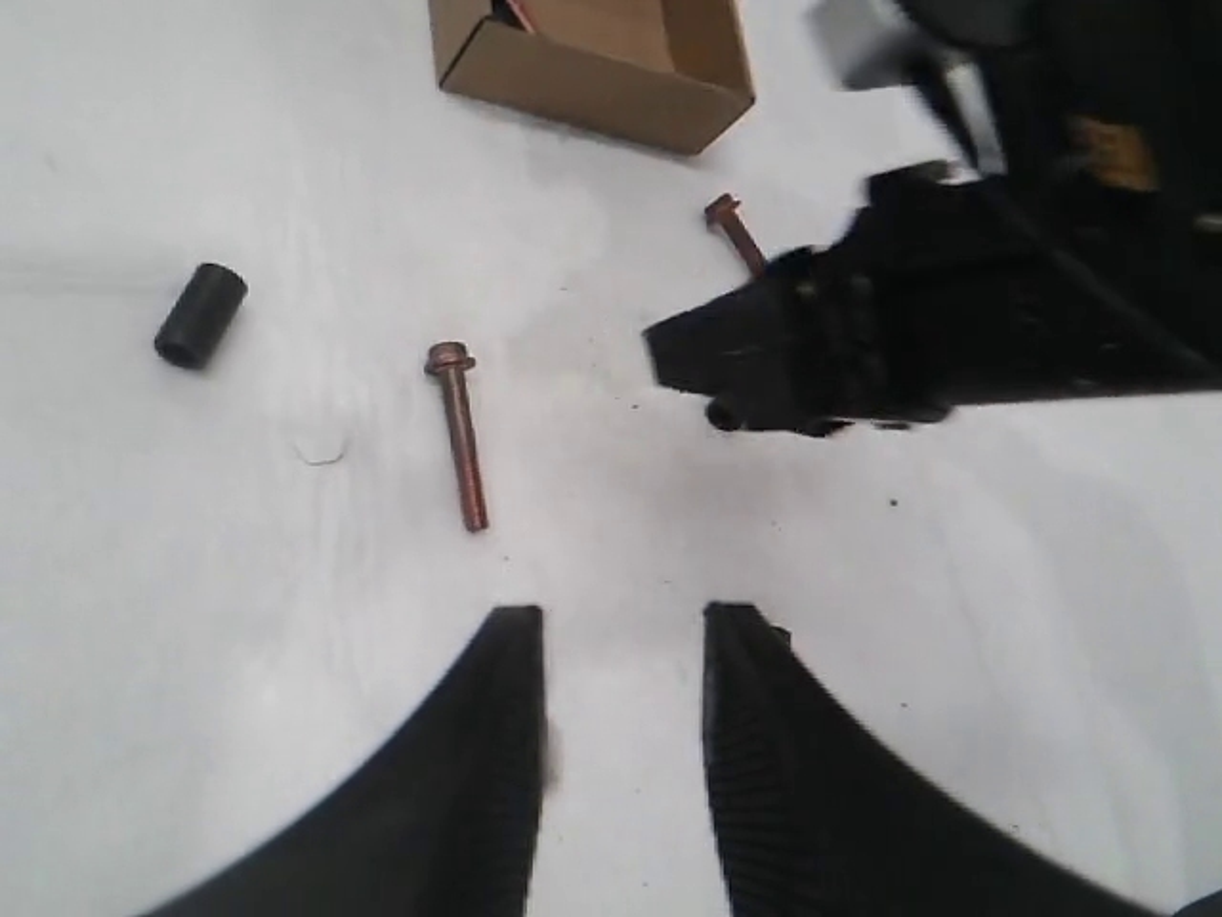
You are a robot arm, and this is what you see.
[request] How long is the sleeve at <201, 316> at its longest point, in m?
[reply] 0.039 m
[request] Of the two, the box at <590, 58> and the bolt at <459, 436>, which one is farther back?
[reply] The box
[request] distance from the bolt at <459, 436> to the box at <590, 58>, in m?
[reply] 0.189 m
